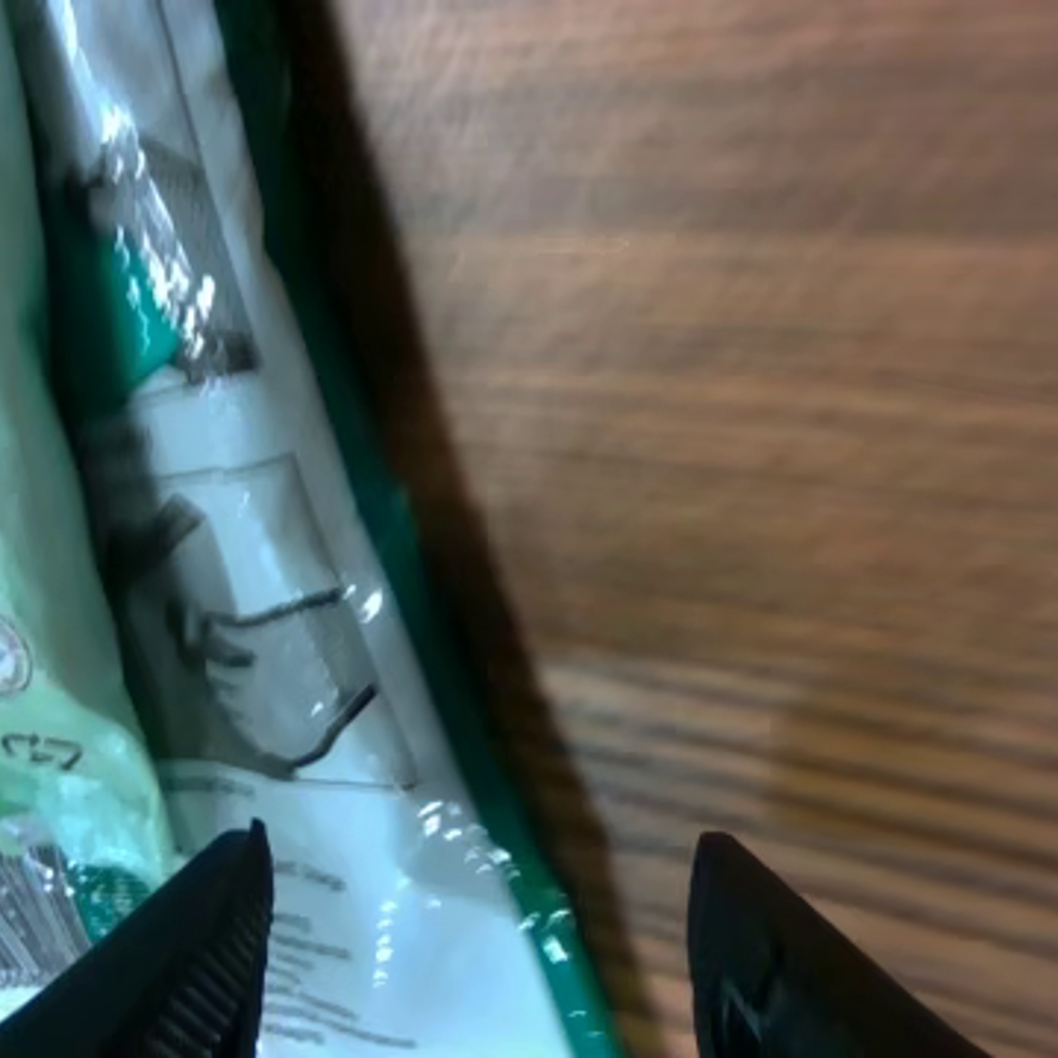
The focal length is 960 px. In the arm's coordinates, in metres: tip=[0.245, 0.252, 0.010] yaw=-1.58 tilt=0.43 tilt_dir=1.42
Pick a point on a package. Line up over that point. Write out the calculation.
Package: pixel (307, 706)
Where the gripper would land: (554, 760)
Error right in the image ~ -0.023 m
Error up in the image ~ 0.011 m
Image right, in the arm's axes = (cos(yaw), sin(yaw)) = (cos(-1.58), sin(-1.58)) = (-0.009, -1.000)
Image up, in the arm's axes = (-sin(yaw), cos(yaw)) = (1.000, -0.009)
Move = error right * image right + error up * image up = -0.023 * (-0.009, -1.000) + 0.011 * (1.000, -0.009) = (0.011, 0.023) m
New position = tip + move = (0.245, 0.252) + (0.011, 0.023) = (0.256, 0.275) m
Length of the move = sqrt(0.011**2 + 0.023**2) = 0.025 m
Lined up already (within 0.02 m)? 0.025 >= 0.02, so no
